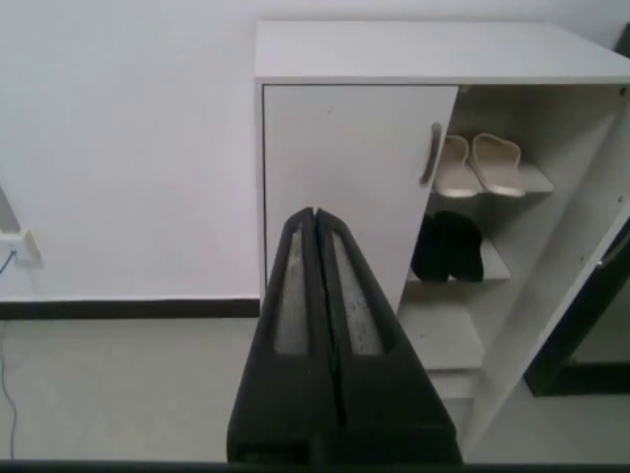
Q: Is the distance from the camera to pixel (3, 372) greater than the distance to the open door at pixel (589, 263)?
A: yes
